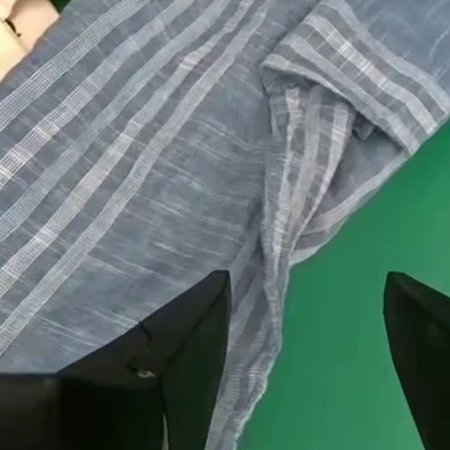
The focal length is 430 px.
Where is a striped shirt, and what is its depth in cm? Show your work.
Pixel: (121, 174)
Edge pixels: (51, 30), (316, 251)
Apparent size = sqrt((316 - 51)**2 + (251 - 30)**2) = 345 px
Actual size ~ 18.4 cm
Distance = focal length * actual size / apparent size = 430 * 18.4 / 345 = 22.9 cm
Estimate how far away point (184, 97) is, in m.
0.242
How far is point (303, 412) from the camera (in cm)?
23.1
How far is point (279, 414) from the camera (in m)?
0.228
